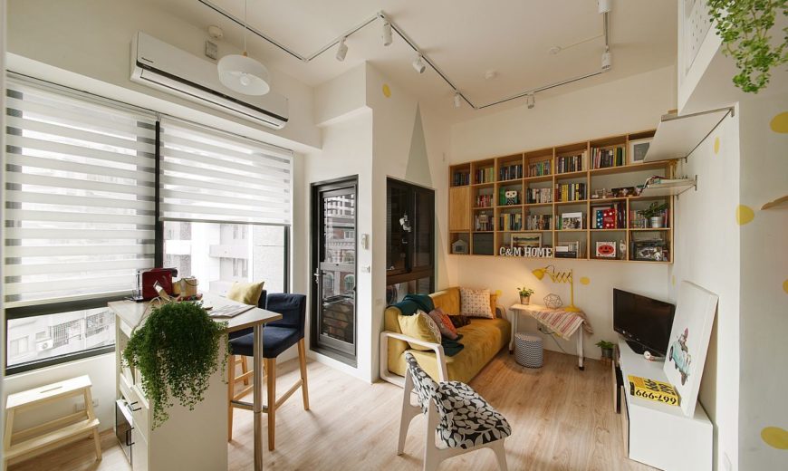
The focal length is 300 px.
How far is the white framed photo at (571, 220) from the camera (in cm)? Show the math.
Edge pixels: (557, 220), (584, 219)
True size ≈ 32.4 cm
Apparent size = √((584 - 557)² + (220 - 219)²) = 27 px
Depth = focal length × true size / apparent size = 300 × 32.4 / 27 = 360.0 cm
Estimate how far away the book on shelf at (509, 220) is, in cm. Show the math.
Edge pixels: (499, 221), (522, 221)
True size ≈ 30.9 cm
Apparent size = 522 - 499 = 23 px
Depth = focal length × true size / apparent size = 300 × 30.9 / 23 = 403.0 cm
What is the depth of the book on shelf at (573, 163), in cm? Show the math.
Edge pixels: (555, 165), (587, 160)
True size ≈ 38.1 cm
Apparent size = √((587 - 555)² + (165 - 160)²) = 32 px
Depth = focal length × true size / apparent size = 300 × 38.1 / 32 = 357.2 cm
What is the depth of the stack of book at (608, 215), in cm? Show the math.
Edge pixels: (591, 216), (625, 216)
True size ≈ 38.2 cm
Apparent size = 625 - 591 = 34 px
Depth = focal length × true size / apparent size = 300 × 38.2 / 34 = 337.1 cm
